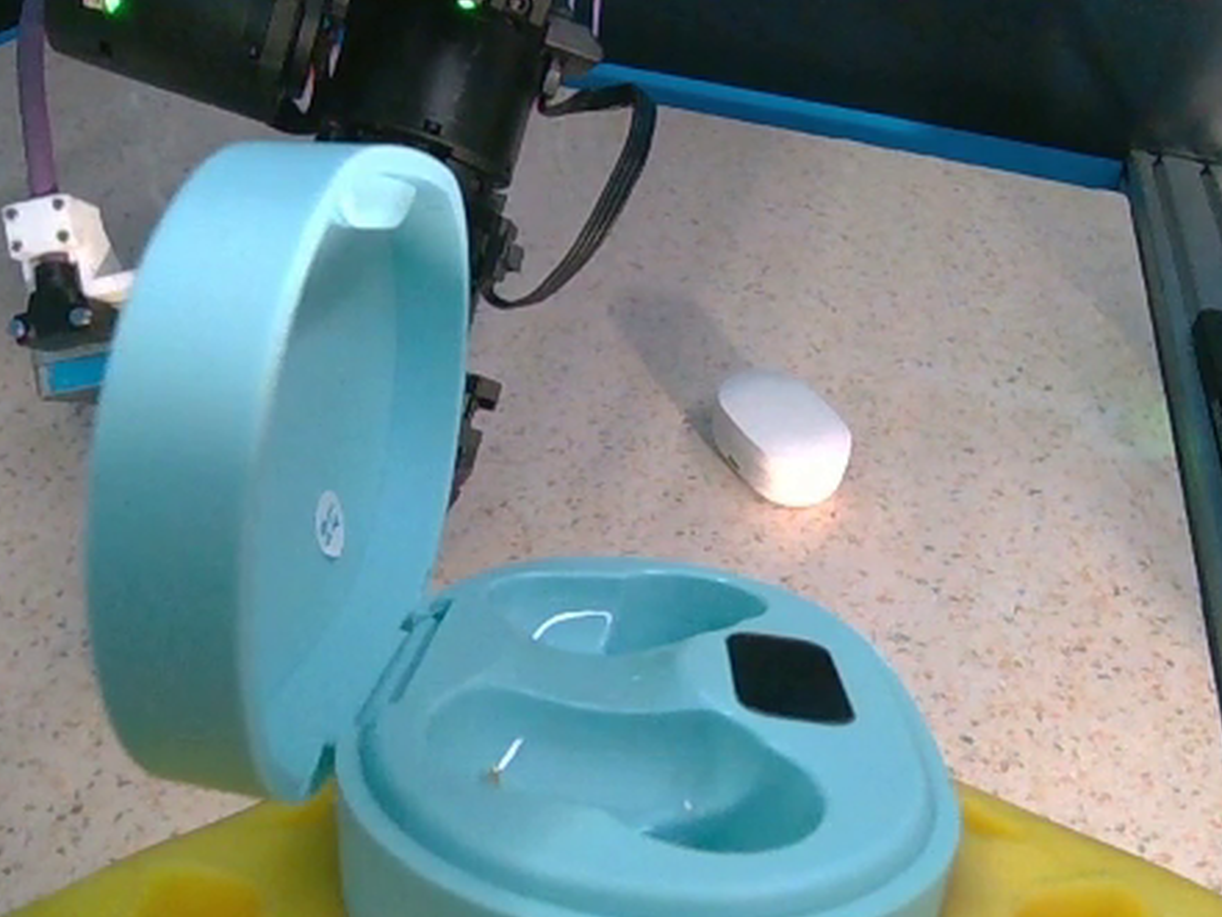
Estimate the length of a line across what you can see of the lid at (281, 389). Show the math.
Actual size ≈ 4.0 cm
Opposite edges: (225, 788), (317, 144)
Size in the image = √((317 - 225)² + (788 - 144)²) = 651 px
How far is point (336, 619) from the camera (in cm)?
8.6
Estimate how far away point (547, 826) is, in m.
0.061
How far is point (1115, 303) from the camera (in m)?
0.537
